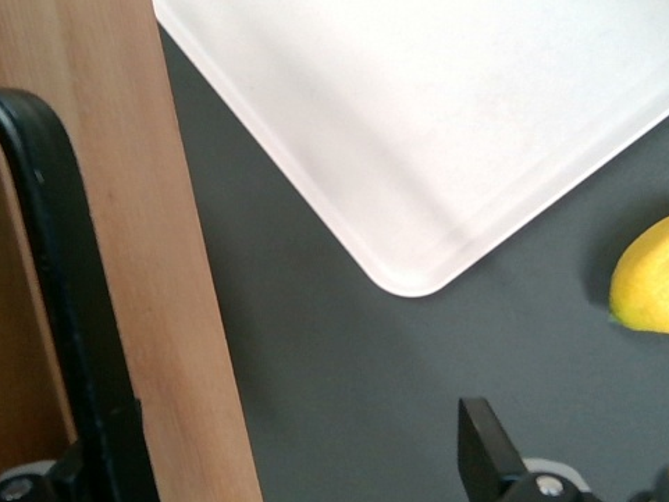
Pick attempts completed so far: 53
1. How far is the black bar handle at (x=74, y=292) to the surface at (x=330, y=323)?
about 28.9 cm
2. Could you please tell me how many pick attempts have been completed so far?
53 pick attempts
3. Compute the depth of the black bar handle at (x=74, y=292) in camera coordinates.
about 11.0 cm
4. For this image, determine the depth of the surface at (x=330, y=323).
about 39.1 cm
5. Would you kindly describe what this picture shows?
A white tray and part of a yellow fruit rest on a dark grey surface, with a light wooden piece and a black bar on the left and dark gripper parts along the bottom edge.
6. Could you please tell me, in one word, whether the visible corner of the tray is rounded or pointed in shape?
Rounded
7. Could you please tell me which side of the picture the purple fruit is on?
The fruit is yellow rather than purple, and it is on the right side.
